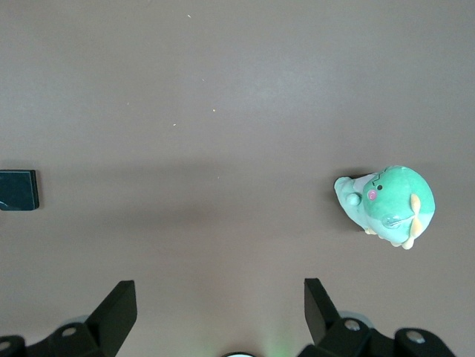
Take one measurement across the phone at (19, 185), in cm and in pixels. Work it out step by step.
Physical size ≈ 8.6 cm
Opposite edges: (19, 169), (19, 210)
Size in pixels = 210 - 169 = 41 px
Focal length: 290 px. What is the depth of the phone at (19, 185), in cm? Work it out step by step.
Depth = focal length · physical size / size in pixels = 290 · 8.6 / 41 = 60.8 cm
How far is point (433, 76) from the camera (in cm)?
55.7
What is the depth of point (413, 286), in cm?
65.3
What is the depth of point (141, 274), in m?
0.64
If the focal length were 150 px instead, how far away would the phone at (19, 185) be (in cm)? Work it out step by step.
Depth = focal length · physical size / size in pixels = 150 · 8.6 / 41 = 31.5 cm
